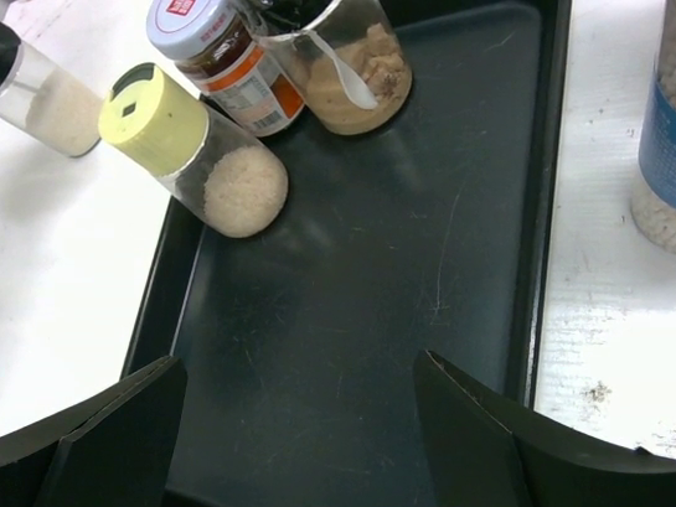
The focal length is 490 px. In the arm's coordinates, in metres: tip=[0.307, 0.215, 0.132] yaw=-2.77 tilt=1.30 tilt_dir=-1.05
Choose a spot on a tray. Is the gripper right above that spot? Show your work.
Tray: pixel (404, 247)
Spot straight below the gripper: (415, 414)
Gap right in the image ≈ 0.004 m
Gap up in the image ≈ 0.090 m
Image right, in the arm's axes = (cos(yaw), sin(yaw)) = (cos(-2.77), sin(-2.77)) = (-0.932, -0.363)
Image up, in the arm's axes = (-sin(yaw), cos(yaw)) = (0.363, -0.932)
Move = gap right · image right + gap up · image up = 0.004 · (-0.932, -0.363) + 0.090 · (0.363, -0.932) = (0.029, -0.085) m
Goal = tip + move = (0.307, 0.215) + (0.029, -0.085) = (0.336, 0.130) m
Length of the move = √(0.029² + (-0.085)²) = 0.090 m
Lined up (within 0.02 m)? 0.090 ≥ 0.02, so no
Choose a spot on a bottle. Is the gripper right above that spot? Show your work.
Bottle: pixel (206, 160)
Spot straight below the gripper: (415, 414)
Gap right in the image ≈ -0.080 m
Gap up in the image ≈ 0.134 m
Image right, in the arm's axes = (cos(yaw), sin(yaw)) = (cos(-2.77), sin(-2.77)) = (-0.932, -0.363)
Image up, in the arm's axes = (-sin(yaw), cos(yaw)) = (0.363, -0.932)
Move = gap right · image right + gap up · image up = -0.080 · (-0.932, -0.363) + 0.134 · (0.363, -0.932) = (0.123, -0.096) m
Goal = tip + move = (0.307, 0.215) + (0.123, -0.096) = (0.430, 0.119) m
Length of the move = √(0.123² + (-0.096)²) = 0.156 m
Lined up (within 0.02 m)? 0.156 ≥ 0.02, so no
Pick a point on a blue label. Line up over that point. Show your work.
Blue label: pixel (675, 145)
Spot straight below the gripper: (415, 414)
Gap right in the image ≈ 0.115 m
Gap up in the image ≈ 0.060 m
Image right, in the arm's axes = (cos(yaw), sin(yaw)) = (cos(-2.77), sin(-2.77)) = (-0.932, -0.363)
Image up, in the arm's axes = (-sin(yaw), cos(yaw)) = (0.363, -0.932)
Move = gap right · image right + gap up · image up = 0.115 · (-0.932, -0.363) + 0.060 · (0.363, -0.932) = (-0.085, -0.098) m
Goal = tip + move = (0.307, 0.215) + (-0.085, -0.098) = (0.222, 0.117) m
Length of the move = √((-0.085)² + (-0.098)²) = 0.130 m
Lined up to begin with (within 0.02 m)? 0.130 ≥ 0.02, so no
